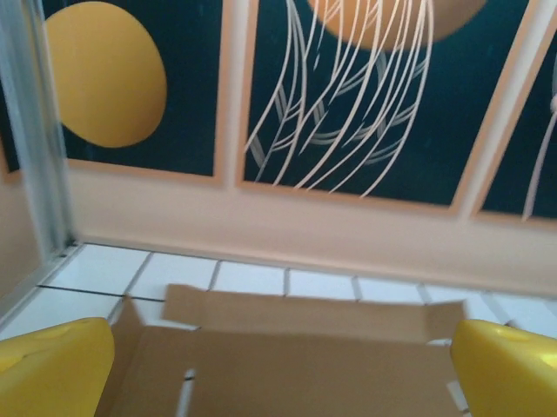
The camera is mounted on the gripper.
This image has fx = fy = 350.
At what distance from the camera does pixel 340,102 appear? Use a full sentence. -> The distance from the camera to pixel 340,102 is 44.5 centimeters.
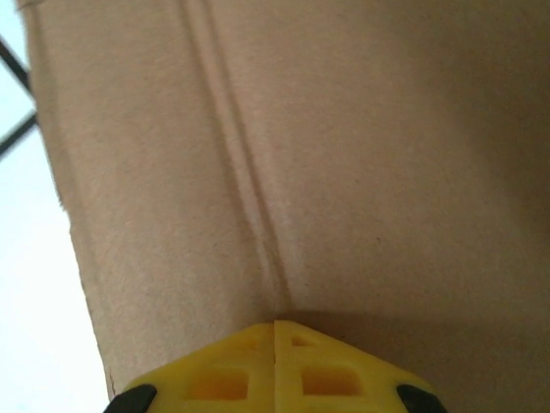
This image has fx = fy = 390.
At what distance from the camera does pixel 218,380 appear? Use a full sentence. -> The distance from the camera to pixel 218,380 is 7.1 centimeters.
